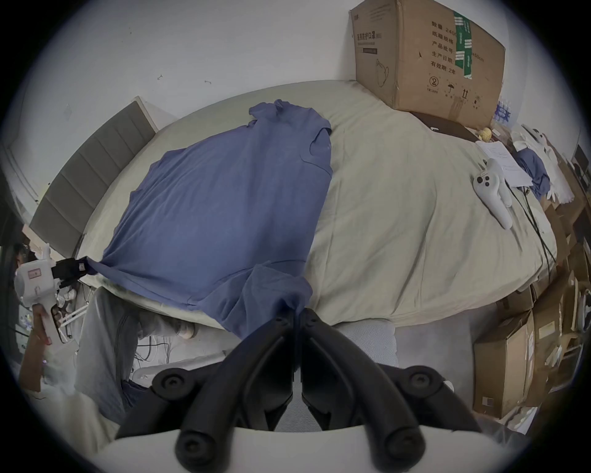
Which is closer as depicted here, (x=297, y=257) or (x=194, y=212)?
(x=297, y=257)

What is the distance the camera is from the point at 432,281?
16.7 centimetres

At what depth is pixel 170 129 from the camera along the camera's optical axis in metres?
0.778

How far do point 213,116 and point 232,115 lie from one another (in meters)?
0.169

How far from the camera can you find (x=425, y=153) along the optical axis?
29.0 centimetres

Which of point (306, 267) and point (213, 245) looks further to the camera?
point (213, 245)

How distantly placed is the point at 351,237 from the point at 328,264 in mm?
46

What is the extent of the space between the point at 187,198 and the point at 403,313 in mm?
405

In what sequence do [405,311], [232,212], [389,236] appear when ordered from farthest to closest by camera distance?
1. [232,212]
2. [389,236]
3. [405,311]

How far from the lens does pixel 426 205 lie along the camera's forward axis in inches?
8.78

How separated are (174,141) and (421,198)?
89.5 cm

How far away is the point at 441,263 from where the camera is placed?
0.175m

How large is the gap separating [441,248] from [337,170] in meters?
0.209

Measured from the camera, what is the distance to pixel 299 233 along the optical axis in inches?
9.12

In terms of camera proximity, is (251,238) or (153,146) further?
(153,146)

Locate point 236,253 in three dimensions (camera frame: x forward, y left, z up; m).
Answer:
(0.232, 0.081, -0.023)

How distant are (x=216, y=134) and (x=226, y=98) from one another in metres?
0.766

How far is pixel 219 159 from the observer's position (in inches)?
14.13

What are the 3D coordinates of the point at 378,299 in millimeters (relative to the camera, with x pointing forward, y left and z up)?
(173, -92, -69)

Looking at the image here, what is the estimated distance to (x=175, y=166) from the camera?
1.324 ft

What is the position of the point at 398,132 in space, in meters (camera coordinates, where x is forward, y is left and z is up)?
(0.341, -0.261, 0.262)

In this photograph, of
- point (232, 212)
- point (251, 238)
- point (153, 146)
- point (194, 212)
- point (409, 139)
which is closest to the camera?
point (251, 238)

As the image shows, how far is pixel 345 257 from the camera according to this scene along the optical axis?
0.205 meters
